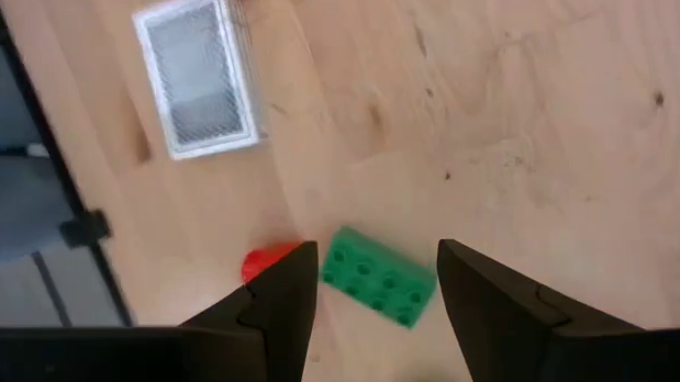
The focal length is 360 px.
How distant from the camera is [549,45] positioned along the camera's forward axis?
0.553 ft

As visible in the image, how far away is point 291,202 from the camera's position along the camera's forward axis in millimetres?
233

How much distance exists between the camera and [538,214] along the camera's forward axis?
187 mm

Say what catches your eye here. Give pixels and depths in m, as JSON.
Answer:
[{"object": "green block", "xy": [380, 281], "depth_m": 0.204}, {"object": "card", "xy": [198, 87], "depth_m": 0.213}]

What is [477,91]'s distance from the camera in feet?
0.600

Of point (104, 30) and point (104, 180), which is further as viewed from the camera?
point (104, 180)

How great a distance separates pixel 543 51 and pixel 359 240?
137 millimetres

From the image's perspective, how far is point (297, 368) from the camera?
79mm

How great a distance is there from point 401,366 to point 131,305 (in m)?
0.236

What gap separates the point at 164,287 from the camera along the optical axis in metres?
0.289

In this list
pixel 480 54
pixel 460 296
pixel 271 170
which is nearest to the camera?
pixel 460 296

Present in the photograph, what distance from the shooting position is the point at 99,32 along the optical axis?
0.251 meters

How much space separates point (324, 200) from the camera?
0.225 meters

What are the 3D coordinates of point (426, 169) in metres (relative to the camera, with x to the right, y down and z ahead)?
(0.049, -0.012, 0.200)

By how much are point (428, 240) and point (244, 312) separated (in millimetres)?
163

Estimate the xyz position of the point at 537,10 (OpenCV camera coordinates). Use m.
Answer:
(0.094, -0.086, 0.167)

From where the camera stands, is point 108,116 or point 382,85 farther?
point 108,116

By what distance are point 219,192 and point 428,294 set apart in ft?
0.509
